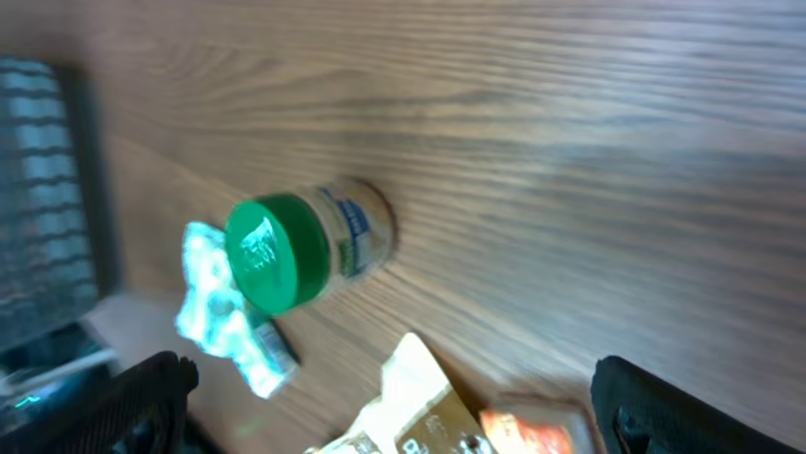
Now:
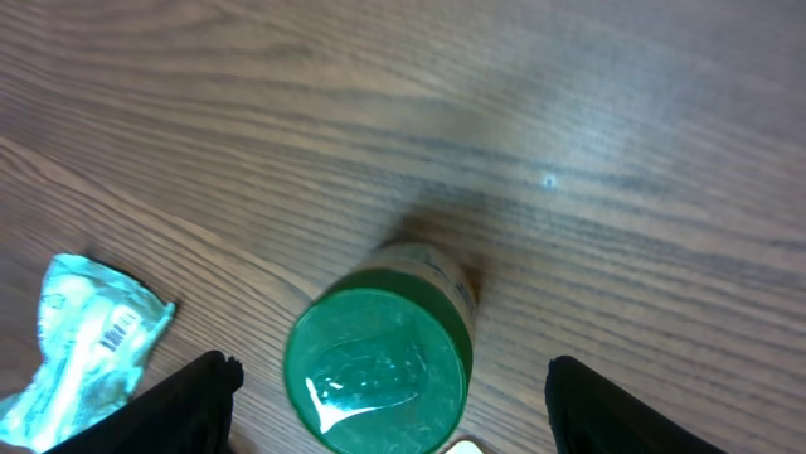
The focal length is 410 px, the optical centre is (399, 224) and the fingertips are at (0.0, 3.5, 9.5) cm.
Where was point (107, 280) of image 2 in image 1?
[213, 236]
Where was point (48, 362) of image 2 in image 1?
[190, 287]
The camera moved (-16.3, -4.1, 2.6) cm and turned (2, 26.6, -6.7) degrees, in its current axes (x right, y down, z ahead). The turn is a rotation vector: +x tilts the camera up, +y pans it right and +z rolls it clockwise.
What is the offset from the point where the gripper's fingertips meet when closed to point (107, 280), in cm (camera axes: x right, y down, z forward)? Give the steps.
Match in image 1: (213, 236)
Lens distortion: small
With the camera's turn undone = (213, 236) rotated by (-2, -26.6, 6.7) degrees = (-108, 213)
Parallax in x = -108 - 107 = -215 px
Pixels from centre = -108 - 399 = -507 px
Depth = (focal length × move right - pixels from centre × move ahead) / parallax = (410 × (-16.3) - (-507) × 2.6) / (-215) = (-6683 - (-1318.2)) / (-215) = -5364.8 / (-215) = 25.0 cm
Right of the camera ≈ -18.0 cm
Down from the camera ≈ 3.4 cm
From the fingertips = (right, down, depth) - fingertips = (-18.0, 3.4, 25.0) - (0.0, 3.5, 9.5) = (-18.0, -0.1, 15.5) cm
Would closing now pinch that exact spot? no
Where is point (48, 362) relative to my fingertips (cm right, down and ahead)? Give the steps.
Match in image 1: (190, 287)
Lens distortion: small
With the camera's turn undone = (190, 287) rotated by (-2, -26.6, 6.7) degrees = (-173, 285)
Parallax in x = -173 - 48 = -221 px
Pixels from centre = -173 - 399 = -572 px
Depth = (focal length × move right - pixels from centre × move ahead) / parallax = (410 × (-16.3) - (-572) × 2.6) / (-221) = (-6683 - (-1487.2)) / (-221) = -5195.8 / (-221) = 23.5 cm
Right of the camera ≈ -20.4 cm
Down from the camera ≈ 8.0 cm
From the fingertips = (right, down, depth) - fingertips = (-20.4, 8.0, 23.5) - (0.0, 3.5, 9.5) = (-20.4, 4.5, 14.0) cm
Would closing now pinch that exact spot? no
